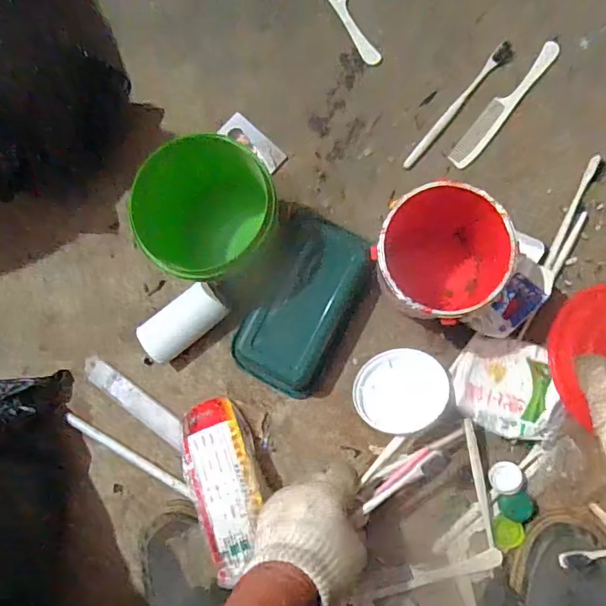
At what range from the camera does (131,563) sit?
53.5cm

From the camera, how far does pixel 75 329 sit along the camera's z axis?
1.865 feet

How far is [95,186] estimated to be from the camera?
1.862 feet

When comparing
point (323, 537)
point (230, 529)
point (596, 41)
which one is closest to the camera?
point (323, 537)

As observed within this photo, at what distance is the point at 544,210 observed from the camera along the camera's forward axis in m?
0.53

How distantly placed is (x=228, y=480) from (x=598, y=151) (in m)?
0.51

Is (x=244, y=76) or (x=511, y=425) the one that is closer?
(x=511, y=425)

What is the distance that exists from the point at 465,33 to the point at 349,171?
193mm

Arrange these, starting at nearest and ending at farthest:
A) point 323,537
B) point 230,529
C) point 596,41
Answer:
1. point 323,537
2. point 230,529
3. point 596,41

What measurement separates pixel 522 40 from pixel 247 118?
30.4cm

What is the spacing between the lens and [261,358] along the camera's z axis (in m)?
0.52

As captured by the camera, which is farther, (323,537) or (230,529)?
(230,529)

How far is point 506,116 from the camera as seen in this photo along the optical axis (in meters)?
0.54

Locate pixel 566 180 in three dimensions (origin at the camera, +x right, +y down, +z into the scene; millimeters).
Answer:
(276, -128, 533)

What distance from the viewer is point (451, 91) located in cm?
55.0

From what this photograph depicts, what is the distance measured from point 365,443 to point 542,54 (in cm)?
45.0

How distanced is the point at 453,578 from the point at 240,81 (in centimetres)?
57.0

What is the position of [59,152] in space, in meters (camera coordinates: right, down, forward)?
(-0.266, -0.164, 0.555)

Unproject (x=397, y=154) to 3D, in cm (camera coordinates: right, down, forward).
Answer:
(10.3, -16.1, 55.3)

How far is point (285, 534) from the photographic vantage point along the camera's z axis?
0.42 metres

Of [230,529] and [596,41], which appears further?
[596,41]

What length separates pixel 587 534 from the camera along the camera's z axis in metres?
0.48

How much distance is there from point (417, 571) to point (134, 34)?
64.1 cm
